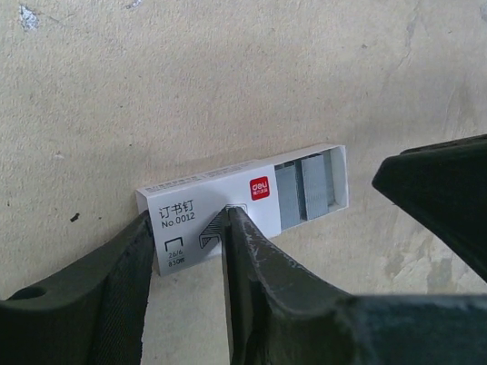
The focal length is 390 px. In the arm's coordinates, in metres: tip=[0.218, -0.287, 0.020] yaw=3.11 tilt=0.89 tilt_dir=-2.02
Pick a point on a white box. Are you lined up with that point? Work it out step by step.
White box: at (184, 202)
Going straight down, the gripper lands at: (193, 216)
Offset right in the picture ≈ -0.005 m
Offset up in the picture ≈ 0.007 m
Picture right, in the arm's axes = (cos(yaw), sin(yaw)) = (cos(3.11), sin(3.11)) = (-1.000, 0.032)
Picture up, in the arm's axes = (-sin(yaw), cos(yaw)) = (-0.032, -1.000)
Move = offset right × picture right + offset up × picture up = -0.005 × (-1.000, 0.032) + 0.007 × (-0.032, -1.000) = (0.005, -0.007) m
New position = tip + move = (0.218, -0.287) + (0.005, -0.007) = (0.223, -0.294) m
Length of the move = √(0.005² + (-0.007)²) = 0.009 m
Lined up (within 0.02 m)? 0.009 < 0.02, so yes
